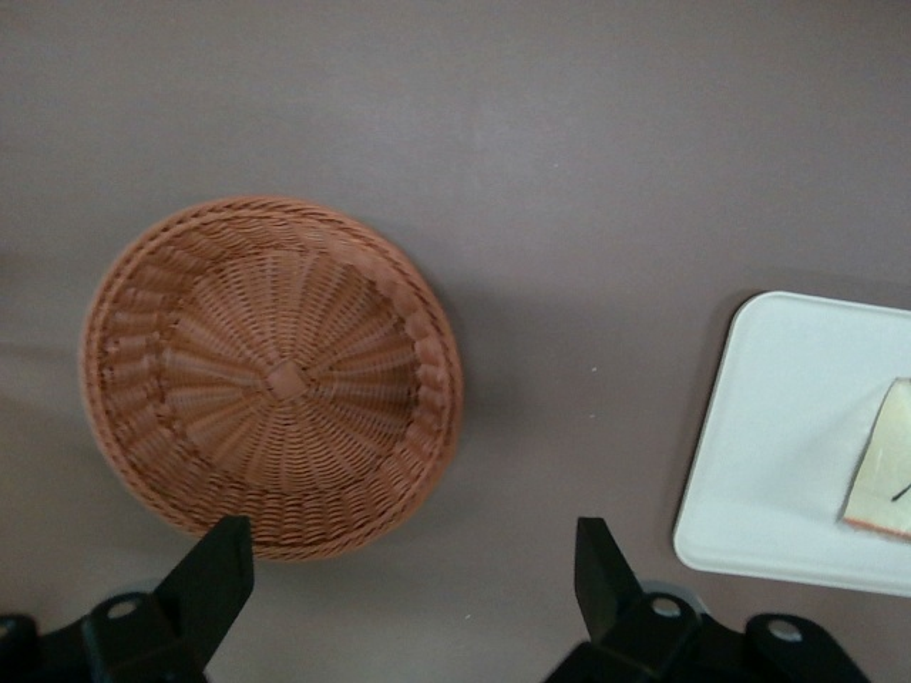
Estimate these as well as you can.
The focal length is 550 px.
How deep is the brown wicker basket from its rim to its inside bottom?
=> 4.4 cm.
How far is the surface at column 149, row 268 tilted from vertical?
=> 33°.
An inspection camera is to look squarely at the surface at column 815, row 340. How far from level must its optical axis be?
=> 90°.
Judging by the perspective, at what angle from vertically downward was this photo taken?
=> 13°.
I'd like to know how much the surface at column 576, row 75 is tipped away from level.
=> 0°.
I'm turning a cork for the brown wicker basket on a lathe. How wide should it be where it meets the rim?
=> 27.4 cm.
